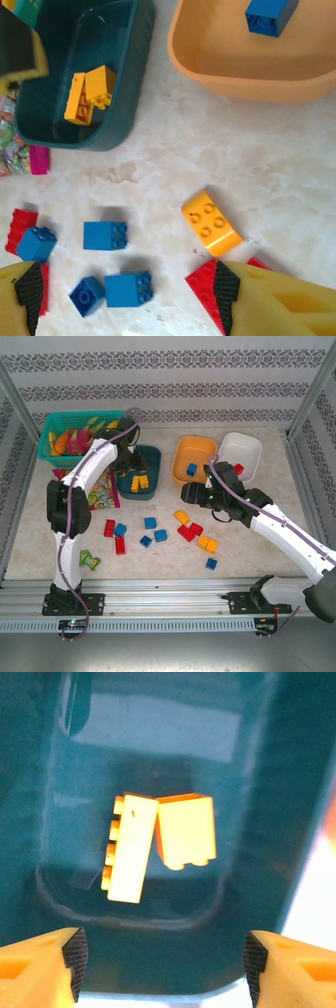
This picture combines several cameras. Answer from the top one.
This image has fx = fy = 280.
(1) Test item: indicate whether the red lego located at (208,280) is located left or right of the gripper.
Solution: The red lego located at (208,280)? right.
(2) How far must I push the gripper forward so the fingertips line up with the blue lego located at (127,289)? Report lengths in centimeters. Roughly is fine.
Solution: Something like 13 cm.
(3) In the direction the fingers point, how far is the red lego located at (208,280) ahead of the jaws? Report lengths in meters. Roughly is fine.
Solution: Something like 0.12 m.
